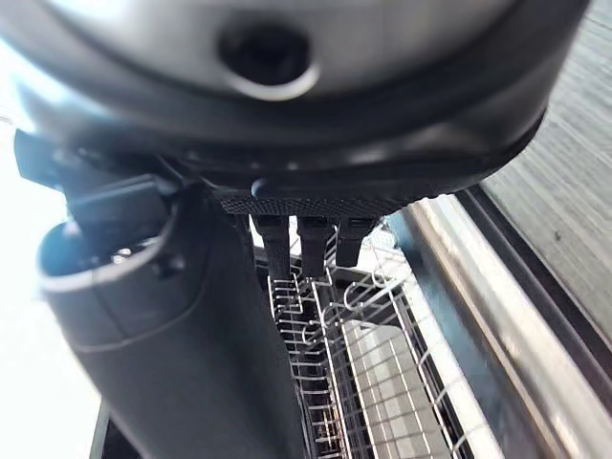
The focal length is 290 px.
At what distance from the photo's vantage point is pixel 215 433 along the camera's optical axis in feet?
0.201

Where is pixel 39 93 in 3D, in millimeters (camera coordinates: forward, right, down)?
(43, -40, -22)

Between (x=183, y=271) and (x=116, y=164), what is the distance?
0.88 inches

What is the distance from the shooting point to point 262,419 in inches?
2.69

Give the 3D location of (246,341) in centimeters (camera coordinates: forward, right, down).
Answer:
(6.2, -1.3, 2.2)

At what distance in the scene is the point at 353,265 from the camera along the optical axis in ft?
0.538

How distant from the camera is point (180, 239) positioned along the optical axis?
4.9 centimetres

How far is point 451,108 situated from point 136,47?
0.050 metres

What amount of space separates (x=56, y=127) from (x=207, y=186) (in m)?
0.025

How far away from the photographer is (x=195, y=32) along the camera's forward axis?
38 millimetres

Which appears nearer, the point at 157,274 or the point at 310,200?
the point at 157,274

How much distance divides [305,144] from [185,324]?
38 mm

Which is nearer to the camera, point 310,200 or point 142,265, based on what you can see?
point 142,265

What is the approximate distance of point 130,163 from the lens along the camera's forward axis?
0.167 feet

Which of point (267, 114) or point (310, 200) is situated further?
point (310, 200)

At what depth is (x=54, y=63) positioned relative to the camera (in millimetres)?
39

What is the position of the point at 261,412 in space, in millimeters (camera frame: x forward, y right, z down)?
(68, -10, 41)

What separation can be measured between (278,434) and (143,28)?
8.7cm

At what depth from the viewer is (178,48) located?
0.039 meters

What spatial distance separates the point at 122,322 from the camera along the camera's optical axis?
0.153ft

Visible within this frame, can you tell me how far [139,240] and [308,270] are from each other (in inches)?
4.72
